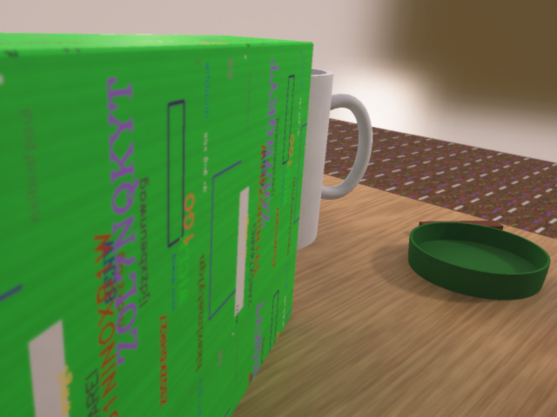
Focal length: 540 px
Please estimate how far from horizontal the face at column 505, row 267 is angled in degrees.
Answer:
approx. 0 deg
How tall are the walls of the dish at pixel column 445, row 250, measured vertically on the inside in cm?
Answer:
approx. 1.3 centimeters
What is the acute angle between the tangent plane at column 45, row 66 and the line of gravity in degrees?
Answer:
approx. 0 deg
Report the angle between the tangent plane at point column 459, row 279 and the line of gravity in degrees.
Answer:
approx. 4 deg
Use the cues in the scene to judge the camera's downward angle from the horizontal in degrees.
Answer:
approx. 19 deg
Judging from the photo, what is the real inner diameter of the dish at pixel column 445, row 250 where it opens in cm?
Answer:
approx. 8.2 centimeters
